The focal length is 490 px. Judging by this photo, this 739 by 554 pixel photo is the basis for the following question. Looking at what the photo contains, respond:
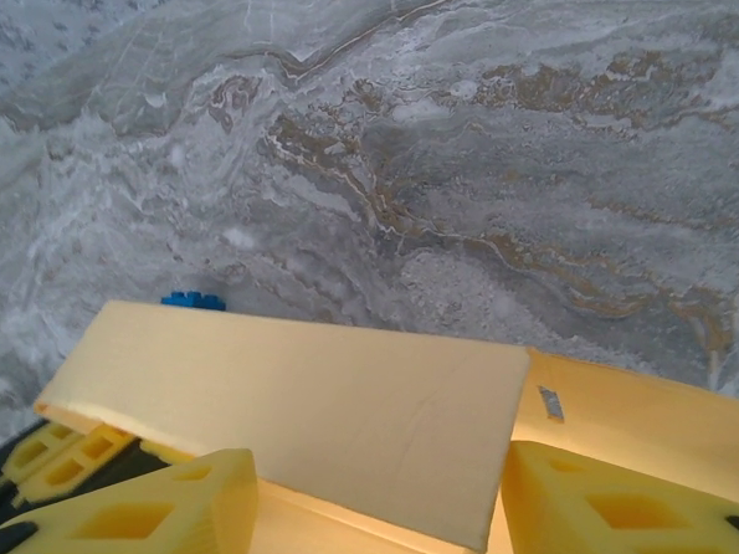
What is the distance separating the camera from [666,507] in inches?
2.60

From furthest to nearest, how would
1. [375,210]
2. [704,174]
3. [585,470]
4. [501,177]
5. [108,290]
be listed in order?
[108,290]
[375,210]
[501,177]
[704,174]
[585,470]

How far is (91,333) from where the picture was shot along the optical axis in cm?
16.1

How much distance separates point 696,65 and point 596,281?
4.67 inches

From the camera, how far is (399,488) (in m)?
0.09

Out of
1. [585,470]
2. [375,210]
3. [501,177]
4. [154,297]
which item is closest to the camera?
[585,470]

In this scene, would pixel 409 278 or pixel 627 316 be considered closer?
pixel 627 316

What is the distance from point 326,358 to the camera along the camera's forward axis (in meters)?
0.11

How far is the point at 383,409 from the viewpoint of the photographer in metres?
0.10

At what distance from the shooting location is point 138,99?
453 mm

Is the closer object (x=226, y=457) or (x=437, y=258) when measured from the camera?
(x=226, y=457)

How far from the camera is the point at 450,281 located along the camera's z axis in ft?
0.92

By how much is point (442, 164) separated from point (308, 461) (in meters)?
0.23

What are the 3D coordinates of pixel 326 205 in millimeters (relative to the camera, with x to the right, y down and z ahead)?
(-29, -48, 331)

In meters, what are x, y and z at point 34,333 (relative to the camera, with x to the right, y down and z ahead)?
(-0.322, 0.054, 0.462)

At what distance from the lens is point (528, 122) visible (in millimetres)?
276

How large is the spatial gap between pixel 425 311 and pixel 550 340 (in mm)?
71

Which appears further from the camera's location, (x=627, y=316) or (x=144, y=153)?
(x=144, y=153)

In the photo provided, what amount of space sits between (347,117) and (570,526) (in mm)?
312

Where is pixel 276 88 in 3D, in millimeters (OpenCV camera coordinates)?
(-71, -144, 373)

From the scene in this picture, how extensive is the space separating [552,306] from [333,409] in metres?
0.18

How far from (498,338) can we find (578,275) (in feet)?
0.17

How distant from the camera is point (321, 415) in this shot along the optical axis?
0.345ft
